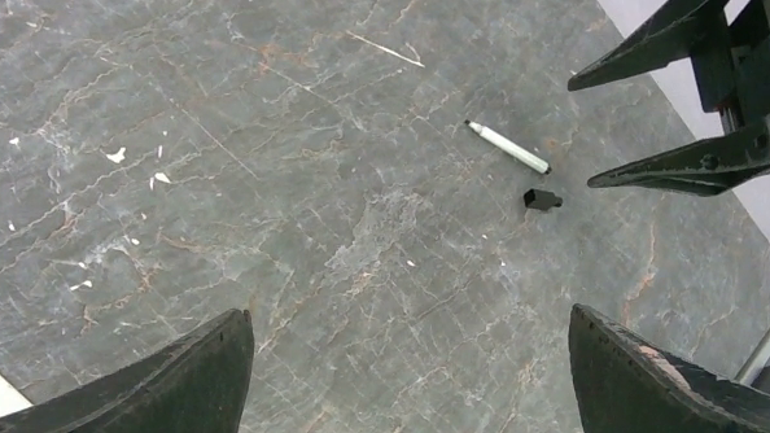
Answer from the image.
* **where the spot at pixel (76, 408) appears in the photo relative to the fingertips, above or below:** below
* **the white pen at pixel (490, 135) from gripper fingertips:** 33.7 centimetres
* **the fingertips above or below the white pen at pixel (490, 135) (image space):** below
